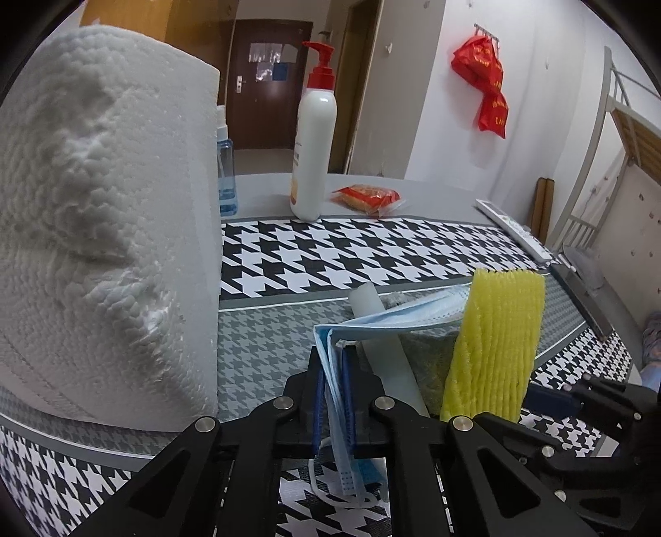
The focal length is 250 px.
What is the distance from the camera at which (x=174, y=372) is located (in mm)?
70

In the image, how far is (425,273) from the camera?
0.242 m

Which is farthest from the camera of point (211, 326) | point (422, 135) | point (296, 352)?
point (422, 135)

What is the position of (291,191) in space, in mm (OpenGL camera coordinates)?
(-45, 107, -267)

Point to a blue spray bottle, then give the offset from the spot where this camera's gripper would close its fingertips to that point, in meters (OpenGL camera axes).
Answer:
(225,165), offset (-0.118, 0.169, -0.110)

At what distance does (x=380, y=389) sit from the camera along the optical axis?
0.288 ft

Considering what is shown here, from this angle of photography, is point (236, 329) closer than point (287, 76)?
Yes

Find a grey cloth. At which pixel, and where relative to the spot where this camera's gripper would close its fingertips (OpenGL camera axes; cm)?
[430, 355], offset (5.6, -0.4, -0.4)

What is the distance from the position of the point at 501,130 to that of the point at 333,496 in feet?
5.600

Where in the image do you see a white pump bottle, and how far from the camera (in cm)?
(312, 140), 21.8 cm

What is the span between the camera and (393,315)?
0.432 feet

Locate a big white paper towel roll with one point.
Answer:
(103,231)

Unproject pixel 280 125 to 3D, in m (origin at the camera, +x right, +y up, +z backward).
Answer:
(-0.733, 2.292, -3.021)

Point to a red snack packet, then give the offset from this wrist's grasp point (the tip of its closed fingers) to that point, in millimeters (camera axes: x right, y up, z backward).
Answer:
(368, 198), offset (46, 148, -177)

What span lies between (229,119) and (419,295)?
374.1 centimetres

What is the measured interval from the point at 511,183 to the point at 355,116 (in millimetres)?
1382

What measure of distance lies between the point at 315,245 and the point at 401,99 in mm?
1421

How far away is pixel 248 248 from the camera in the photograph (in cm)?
23.2

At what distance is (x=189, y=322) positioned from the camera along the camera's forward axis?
9.0 cm

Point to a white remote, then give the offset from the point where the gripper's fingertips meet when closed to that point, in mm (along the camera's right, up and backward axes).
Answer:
[512,227], offset (321, 141, -230)

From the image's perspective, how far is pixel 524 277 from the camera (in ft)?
0.383

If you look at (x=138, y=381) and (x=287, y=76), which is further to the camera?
(x=287, y=76)

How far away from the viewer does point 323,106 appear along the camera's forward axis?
0.199 metres
